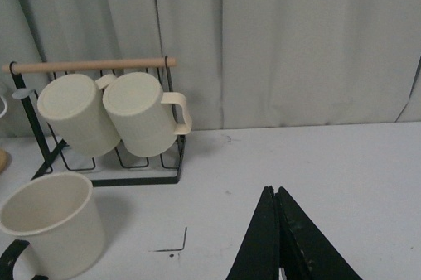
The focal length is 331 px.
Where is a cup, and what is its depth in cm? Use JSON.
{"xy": [50, 228], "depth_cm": 31.7}
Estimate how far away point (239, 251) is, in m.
0.072
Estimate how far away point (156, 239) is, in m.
0.415
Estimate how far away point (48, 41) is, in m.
0.520
